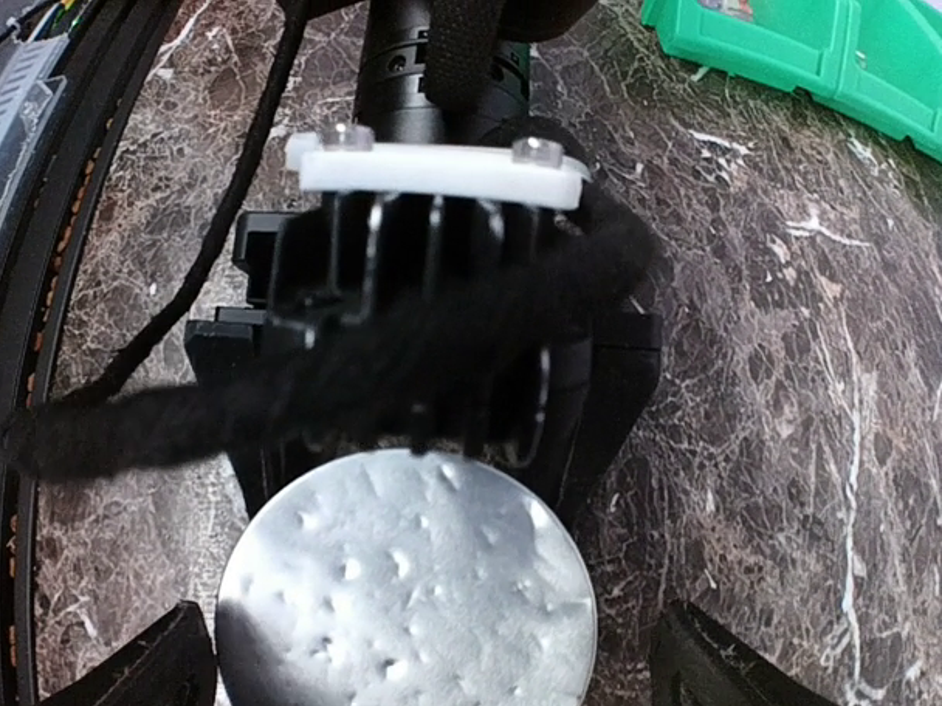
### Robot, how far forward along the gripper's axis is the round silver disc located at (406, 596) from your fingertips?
About 0.010 meters

